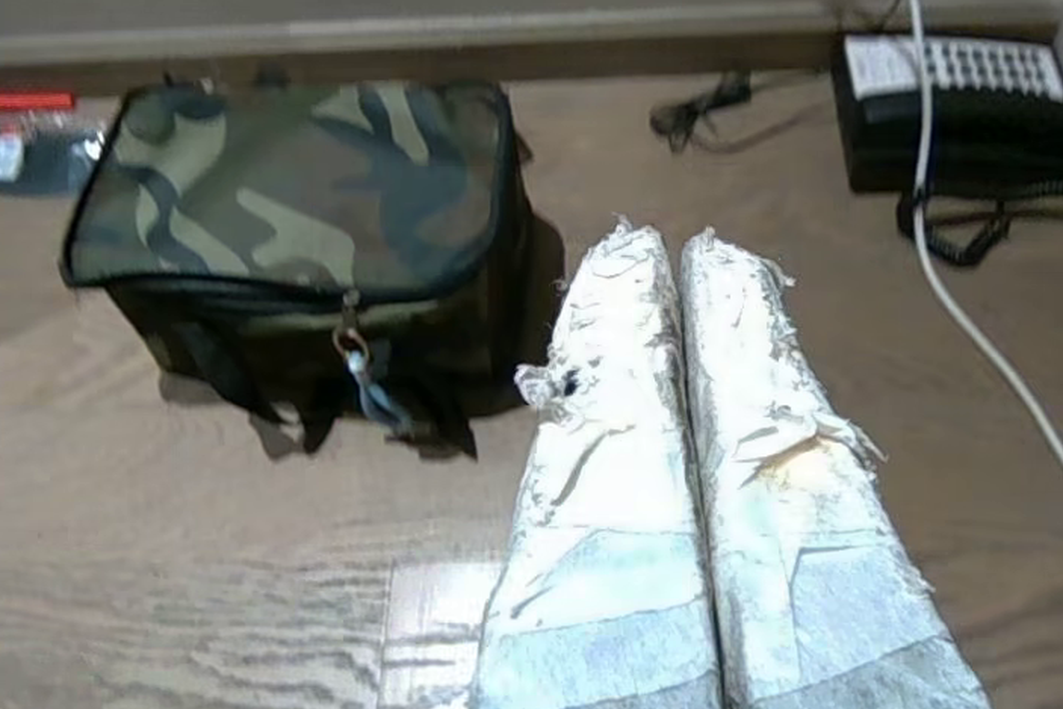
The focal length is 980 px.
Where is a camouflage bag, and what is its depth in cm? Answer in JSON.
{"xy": [295, 191], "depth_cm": 70.3}
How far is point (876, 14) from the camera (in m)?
0.910
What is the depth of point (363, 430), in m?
0.794
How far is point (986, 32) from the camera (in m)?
0.919
